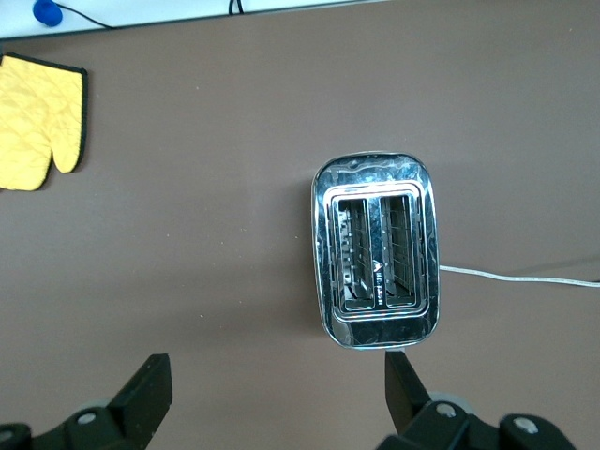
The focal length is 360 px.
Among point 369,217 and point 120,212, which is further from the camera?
point 120,212

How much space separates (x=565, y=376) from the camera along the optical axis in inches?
25.06

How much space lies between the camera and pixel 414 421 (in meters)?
0.10

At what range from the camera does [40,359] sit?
0.65 meters

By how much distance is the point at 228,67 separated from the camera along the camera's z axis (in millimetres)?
632

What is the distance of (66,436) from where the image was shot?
98 millimetres

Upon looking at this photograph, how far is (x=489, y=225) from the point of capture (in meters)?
0.63

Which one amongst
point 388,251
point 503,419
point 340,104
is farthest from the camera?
point 340,104

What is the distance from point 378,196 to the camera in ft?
1.48

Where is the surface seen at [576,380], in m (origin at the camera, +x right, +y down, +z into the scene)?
(0.485, 0.272, 0.636)

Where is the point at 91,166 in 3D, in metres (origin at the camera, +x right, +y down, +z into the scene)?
(-0.374, -0.107, 0.639)

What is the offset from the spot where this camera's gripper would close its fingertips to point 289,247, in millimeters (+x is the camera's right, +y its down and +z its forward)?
(-12, -22, 474)

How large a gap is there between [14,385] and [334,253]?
0.65 m

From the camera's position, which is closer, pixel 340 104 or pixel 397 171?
pixel 397 171

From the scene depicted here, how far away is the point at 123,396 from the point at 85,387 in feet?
2.20

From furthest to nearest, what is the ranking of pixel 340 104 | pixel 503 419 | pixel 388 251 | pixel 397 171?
pixel 340 104
pixel 388 251
pixel 397 171
pixel 503 419

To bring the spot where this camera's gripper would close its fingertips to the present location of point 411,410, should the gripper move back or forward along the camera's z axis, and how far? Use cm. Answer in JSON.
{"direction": "back", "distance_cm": 5.0}

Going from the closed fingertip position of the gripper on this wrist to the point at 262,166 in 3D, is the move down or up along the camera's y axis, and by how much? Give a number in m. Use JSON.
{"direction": "up", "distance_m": 0.165}

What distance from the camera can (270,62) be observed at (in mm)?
630

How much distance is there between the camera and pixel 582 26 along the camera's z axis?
2.030 ft

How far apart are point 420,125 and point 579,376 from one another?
1.725 feet

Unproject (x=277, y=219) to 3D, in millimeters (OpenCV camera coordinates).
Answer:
(-44, -12, 637)

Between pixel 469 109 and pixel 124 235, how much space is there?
2.112 feet

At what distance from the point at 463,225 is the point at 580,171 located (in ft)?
0.73

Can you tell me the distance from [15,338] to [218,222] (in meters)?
0.43

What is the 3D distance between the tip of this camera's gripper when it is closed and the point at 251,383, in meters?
0.54

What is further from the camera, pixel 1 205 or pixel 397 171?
pixel 1 205
